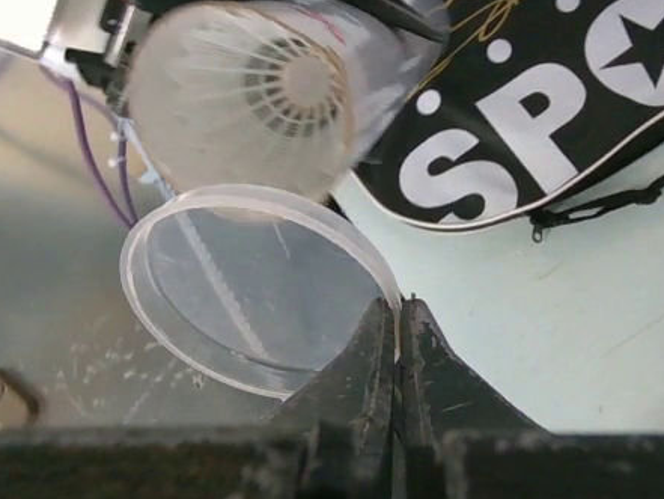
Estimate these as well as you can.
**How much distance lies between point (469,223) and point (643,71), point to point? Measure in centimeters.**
approximately 18 centimeters

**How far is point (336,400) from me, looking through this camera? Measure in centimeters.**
approximately 9 centimeters

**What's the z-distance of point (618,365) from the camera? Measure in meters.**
approximately 0.46 meters

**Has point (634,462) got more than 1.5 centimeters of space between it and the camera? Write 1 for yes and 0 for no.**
1

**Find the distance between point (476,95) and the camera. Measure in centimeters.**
approximately 53 centimeters

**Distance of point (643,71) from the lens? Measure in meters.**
approximately 0.47 meters

